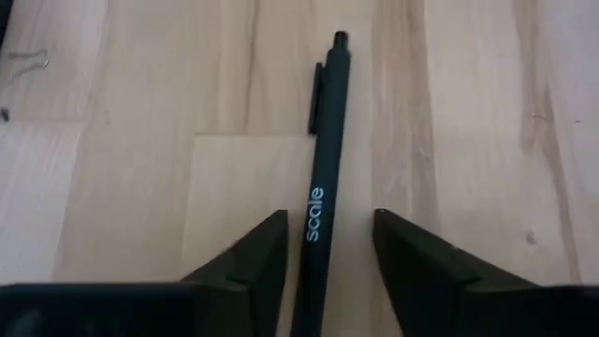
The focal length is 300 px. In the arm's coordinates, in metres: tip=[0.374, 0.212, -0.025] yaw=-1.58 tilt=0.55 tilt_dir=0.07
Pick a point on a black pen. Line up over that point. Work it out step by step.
Black pen: pixel (323, 178)
Where the gripper would land: (329, 220)
Gap right in the image ~ -0.003 m
Gap up in the image ~ 0.012 m
Image right, in the arm's axes = (cos(yaw), sin(yaw)) = (cos(-1.58), sin(-1.58)) = (-0.009, -1.000)
Image up, in the arm's axes = (-sin(yaw), cos(yaw)) = (1.000, -0.009)
Move = gap right * image right + gap up * image up = -0.003 * (-0.009, -1.000) + 0.012 * (1.000, -0.009) = (0.012, 0.003) m
Target = tip + move = (0.374, 0.212) + (0.012, 0.003) = (0.386, 0.215) m
Length of the move = sqrt(0.012**2 + 0.003**2) = 0.012 m
Lined up before moving (within 0.02 m)? 0.012 < 0.02, so yes
